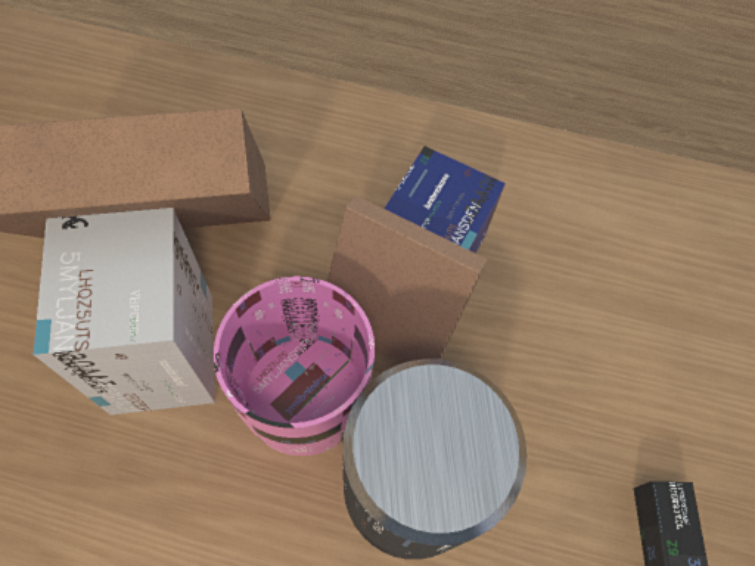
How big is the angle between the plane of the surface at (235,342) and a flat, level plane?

89°.

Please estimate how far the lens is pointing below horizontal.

64°.

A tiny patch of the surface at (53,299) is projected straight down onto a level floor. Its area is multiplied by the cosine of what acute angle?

0°.

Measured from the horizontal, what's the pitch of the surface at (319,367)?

0°.

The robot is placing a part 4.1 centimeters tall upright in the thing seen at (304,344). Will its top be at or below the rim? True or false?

True.

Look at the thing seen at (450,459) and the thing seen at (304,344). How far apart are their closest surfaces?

0.5 centimeters.

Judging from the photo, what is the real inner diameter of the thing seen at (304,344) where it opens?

7.1 centimeters.

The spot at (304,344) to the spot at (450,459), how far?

15.2 centimeters.

